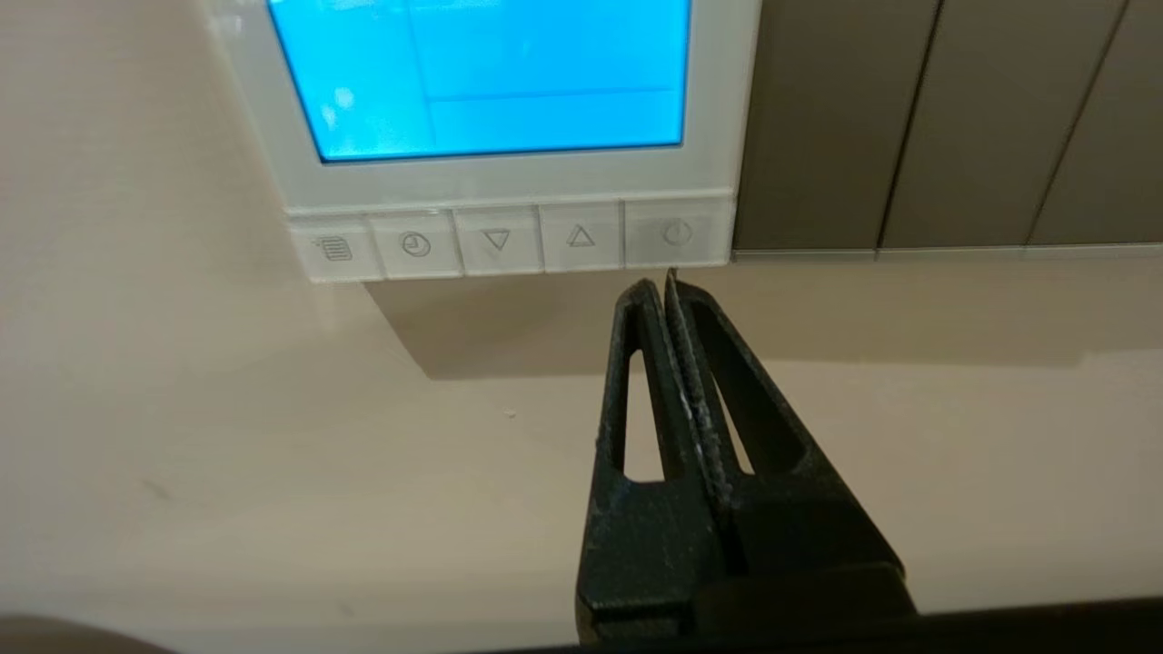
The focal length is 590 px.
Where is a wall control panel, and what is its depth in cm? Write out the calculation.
Pixel: (718, 109)
Edge pixels: (257, 141), (743, 141)
Apparent size = 743 − 257 = 486 px
Physical size ≈ 8.3 cm
Depth = focal length × physical size / apparent size = 590 × 8.3 / 486 = 10.1 cm
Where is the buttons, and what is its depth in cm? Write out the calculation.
Pixel: (510, 241)
Edge pixels: (457, 242), (540, 239)
Apparent size = √((540 − 457)² + (242 − 239)²) = 83 px
Physical size ≈ 1.6 cm
Depth = focal length × physical size / apparent size = 590 × 1.6 / 83 = 11.4 cm
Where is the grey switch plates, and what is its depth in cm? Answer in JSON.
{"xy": [909, 119], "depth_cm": 9.8}
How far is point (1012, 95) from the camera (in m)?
0.096
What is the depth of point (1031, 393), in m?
0.160
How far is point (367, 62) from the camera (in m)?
0.093
